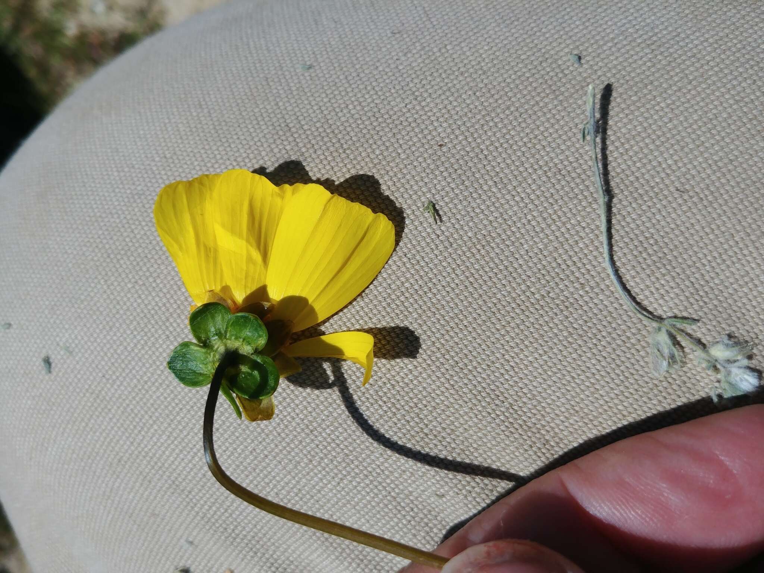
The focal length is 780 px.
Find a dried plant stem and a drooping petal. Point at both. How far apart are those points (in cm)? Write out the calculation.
Dried plant stem: at (609, 243), depth: about 10.0 cm
Drooping petal: at (324, 255), depth: about 9.5 cm
Difference in the image plane: about 3.6 cm
Depth difference = 10.0 - 9.5 = 0.5 cm
Straight-line distance = sqrt(difference in the image plane^2 + depth difference^2) = sqrt(3.6^2 + 0.5^2) = 3.6 cm
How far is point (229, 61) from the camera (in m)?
0.11
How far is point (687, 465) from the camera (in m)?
0.10
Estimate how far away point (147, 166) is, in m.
0.11
